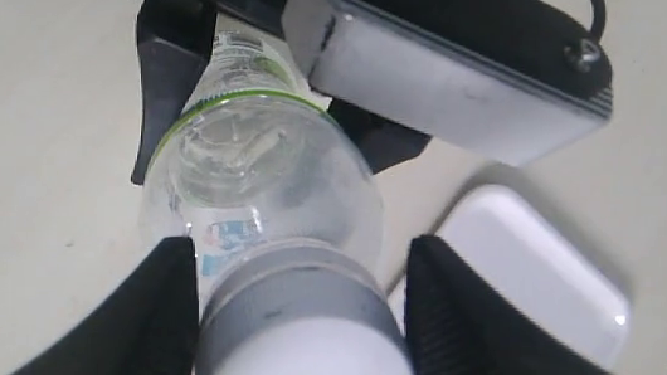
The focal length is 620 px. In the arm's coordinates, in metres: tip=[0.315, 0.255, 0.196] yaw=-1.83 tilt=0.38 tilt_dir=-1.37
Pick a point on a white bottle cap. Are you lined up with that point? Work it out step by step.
White bottle cap: at (302, 356)
Where the gripper would land: (246, 213)
Gap right in the picture ≈ -0.014 m (measured parallel to the ground, though from here the point appears right of the landing spot)
Gap up in the picture ≈ 0.009 m (measured parallel to the ground, though from here the point appears below the landing spot)
Picture right, in the arm's axes = (cos(yaw), sin(yaw)) = (cos(-1.83), sin(-1.83)) = (-0.256, -0.967)
Picture up, in the arm's axes = (-sin(yaw), cos(yaw)) = (0.967, -0.256)
Move = gap right × picture right + gap up × picture up = -0.014 × (-0.256, -0.967) + 0.009 × (0.967, -0.256) = (0.012, 0.011) m
Target = tip + move = (0.315, 0.255) + (0.012, 0.011) = (0.327, 0.266) m
Length of the move = √(0.012² + 0.011²) = 0.016 m
Lined up (within 0.02 m)? 0.016 < 0.02, so yes
